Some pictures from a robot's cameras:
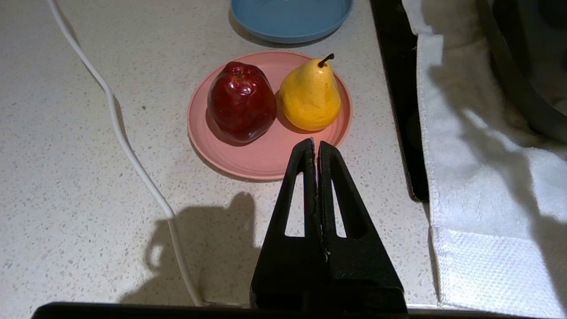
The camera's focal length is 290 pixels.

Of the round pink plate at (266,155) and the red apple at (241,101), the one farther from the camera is the round pink plate.
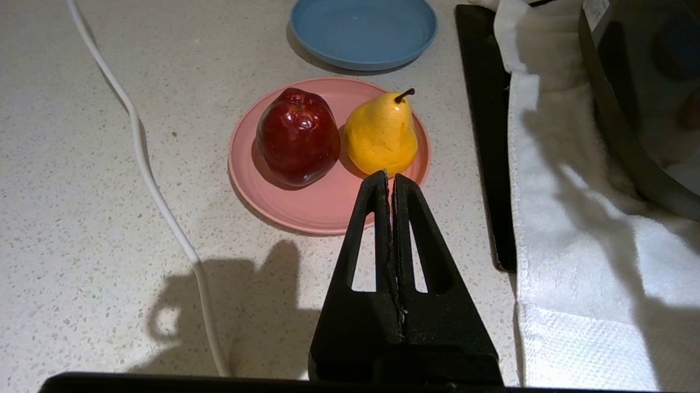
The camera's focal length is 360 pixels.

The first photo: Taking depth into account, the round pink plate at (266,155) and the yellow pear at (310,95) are 8.5cm apart.
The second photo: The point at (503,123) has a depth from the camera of 38.6cm.
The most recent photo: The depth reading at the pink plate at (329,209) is 33.5cm.
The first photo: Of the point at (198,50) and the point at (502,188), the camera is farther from the point at (198,50).
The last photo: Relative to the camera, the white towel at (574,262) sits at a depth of 30.3cm.
